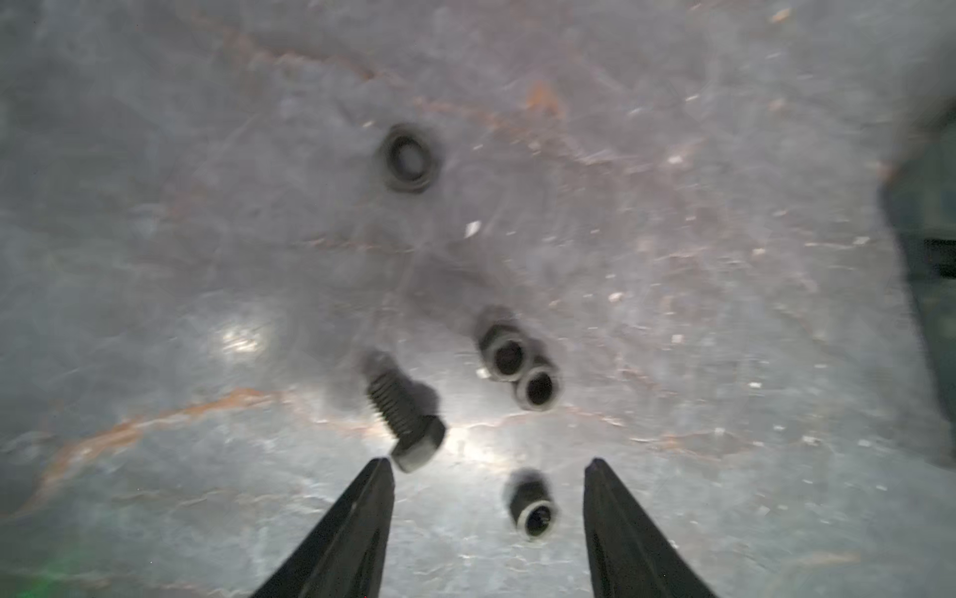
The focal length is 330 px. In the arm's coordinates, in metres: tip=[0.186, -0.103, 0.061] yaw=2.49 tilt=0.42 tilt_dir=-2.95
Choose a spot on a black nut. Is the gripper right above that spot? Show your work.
Black nut: at (406, 152)
Going straight down, the gripper lands at: (444, 390)
Gap right in the picture ≈ -0.013 m
Gap up in the picture ≈ 0.093 m
Picture right, in the arm's axes = (cos(yaw), sin(yaw)) = (cos(2.49), sin(2.49)) = (-0.795, 0.606)
Picture up, in the arm's axes = (-sin(yaw), cos(yaw)) = (-0.606, -0.795)
Move = gap right * picture right + gap up * picture up = -0.013 * (-0.795, 0.606) + 0.093 * (-0.606, -0.795) = (-0.046, -0.082) m
Goal = tip + move = (0.186, -0.103) + (-0.046, -0.082) = (0.140, -0.185) m
Distance to move = sqrt((-0.046)^2 + (-0.082)^2) = 0.094 m
Lined up (within 0.02 m)? 0.094 >= 0.02, so no
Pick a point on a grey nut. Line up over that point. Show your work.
Grey nut: at (506, 347)
Going straight down, the gripper lands at: (444, 390)
Gap right in the picture ≈ 0.029 m
Gap up in the picture ≈ 0.017 m
Picture right, in the arm's axes = (cos(yaw), sin(yaw)) = (cos(2.49), sin(2.49)) = (-0.795, 0.606)
Picture up, in the arm's axes = (-sin(yaw), cos(yaw)) = (-0.606, -0.795)
Move = gap right * picture right + gap up * picture up = 0.029 * (-0.795, 0.606) + 0.017 * (-0.606, -0.795) = (-0.033, 0.004) m
Goal = tip + move = (0.186, -0.103) + (-0.033, 0.004) = (0.153, -0.099) m
Distance to move = sqrt((-0.033)^2 + 0.004^2) = 0.033 m
Lined up already (within 0.02 m)? 0.033 >= 0.02, so no
